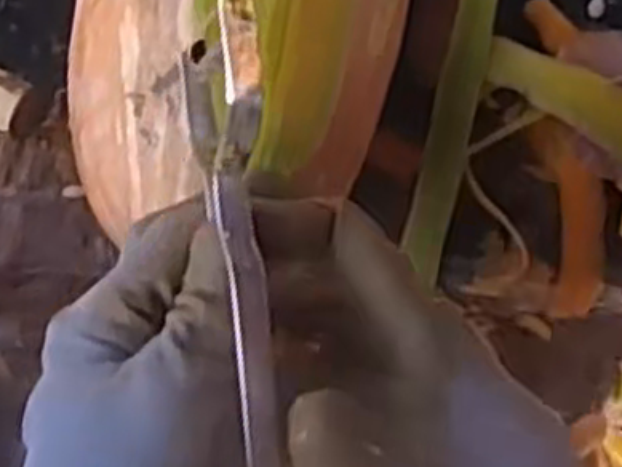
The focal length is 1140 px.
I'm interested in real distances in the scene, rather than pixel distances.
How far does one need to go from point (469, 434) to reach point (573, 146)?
0.848ft

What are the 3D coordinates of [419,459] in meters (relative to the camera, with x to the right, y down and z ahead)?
(0.030, 0.063, 0.318)

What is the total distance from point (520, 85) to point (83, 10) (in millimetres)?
206

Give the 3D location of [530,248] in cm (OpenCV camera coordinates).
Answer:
(10.6, 0.7, 55.5)

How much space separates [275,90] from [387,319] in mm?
131

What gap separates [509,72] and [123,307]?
0.868 ft

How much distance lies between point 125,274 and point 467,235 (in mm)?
247

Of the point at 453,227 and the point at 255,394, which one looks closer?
the point at 255,394

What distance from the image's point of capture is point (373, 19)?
1.538 feet

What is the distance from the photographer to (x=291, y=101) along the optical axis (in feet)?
1.446

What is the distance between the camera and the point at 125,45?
0.441 metres

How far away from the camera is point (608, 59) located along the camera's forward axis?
1.860ft

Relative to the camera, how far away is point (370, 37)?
466 millimetres

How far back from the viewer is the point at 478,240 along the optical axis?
1.823 ft

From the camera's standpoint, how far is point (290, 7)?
1.452 feet

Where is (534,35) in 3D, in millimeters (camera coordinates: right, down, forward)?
(114, -101, 581)

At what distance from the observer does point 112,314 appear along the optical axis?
13.49 inches

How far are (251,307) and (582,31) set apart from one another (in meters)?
0.324

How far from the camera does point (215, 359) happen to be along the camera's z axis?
32.4 centimetres
